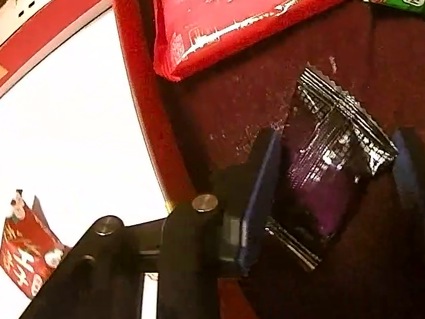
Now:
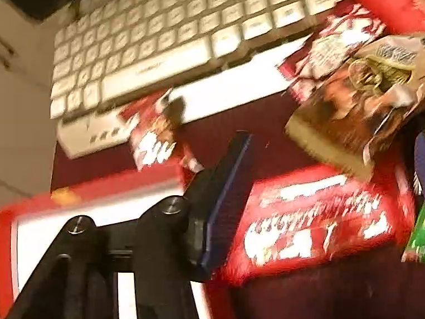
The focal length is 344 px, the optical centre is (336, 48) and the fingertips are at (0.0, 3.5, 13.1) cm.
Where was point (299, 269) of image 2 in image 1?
[246, 51]
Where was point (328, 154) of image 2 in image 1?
out of view
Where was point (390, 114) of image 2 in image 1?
out of view
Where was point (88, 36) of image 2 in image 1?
out of view
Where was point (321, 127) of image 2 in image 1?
out of view
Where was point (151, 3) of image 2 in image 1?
out of view
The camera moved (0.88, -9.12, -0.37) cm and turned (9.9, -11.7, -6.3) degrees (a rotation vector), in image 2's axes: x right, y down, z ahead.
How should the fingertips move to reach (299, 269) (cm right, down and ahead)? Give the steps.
In image 1: (246, 51)
Lens distortion: too large to triangulate
Depth by eye ~ 15.4 cm
Right of the camera ~ -2.0 cm
Down from the camera ~ 11.7 cm
From the fingertips = (right, down, depth) - fingertips = (-2.0, 11.7, 15.4) - (0.0, 3.5, 13.1) = (-2.0, 8.2, 2.3) cm
Between the fingers? no
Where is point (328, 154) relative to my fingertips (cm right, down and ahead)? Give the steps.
In image 1: out of view, so can't triangulate
Depth by eye ~ 15.6 cm
Right of the camera ~ -0.4 cm
Down from the camera ~ 5.0 cm
From the fingertips = (right, down, depth) - fingertips = (-0.4, 5.0, 15.6) - (0.0, 3.5, 13.1) = (-0.4, 1.5, 2.5) cm
Between the fingers? no
